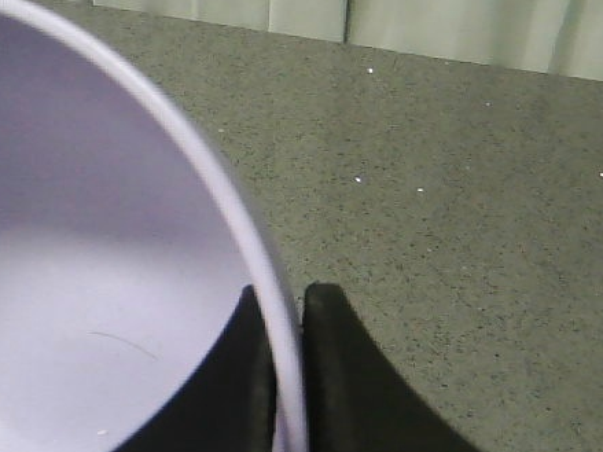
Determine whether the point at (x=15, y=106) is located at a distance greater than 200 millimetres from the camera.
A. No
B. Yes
A.

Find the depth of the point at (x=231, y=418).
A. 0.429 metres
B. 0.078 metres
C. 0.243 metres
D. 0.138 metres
B.

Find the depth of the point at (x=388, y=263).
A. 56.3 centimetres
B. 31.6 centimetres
A.

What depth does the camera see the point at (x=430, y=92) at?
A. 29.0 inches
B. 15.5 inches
A.

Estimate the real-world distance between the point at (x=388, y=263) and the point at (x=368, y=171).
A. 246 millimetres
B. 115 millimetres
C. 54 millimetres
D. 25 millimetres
B.

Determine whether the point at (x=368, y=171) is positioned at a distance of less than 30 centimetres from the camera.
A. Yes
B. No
B.

